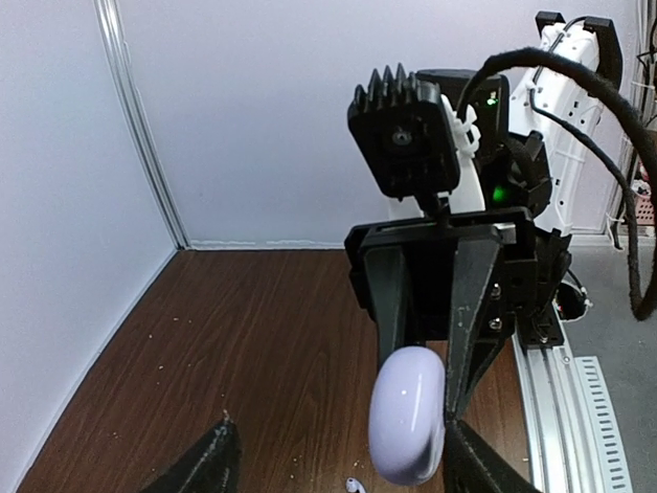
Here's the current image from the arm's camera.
Query: What distance separates the surface at (400,410) from the camera?
Result: 0.094 m.
Query: What's the depth to the surface at (596,354)?
Result: 0.390 m.
Query: Find the distance between the surface at (352,64) and the surface at (292,132).
Result: 0.175 m.
Query: What distance separates the surface at (238,390) from the camera?
Result: 0.461 m.
Query: Depth to the surface at (76,401), please.
Result: 0.461 m.
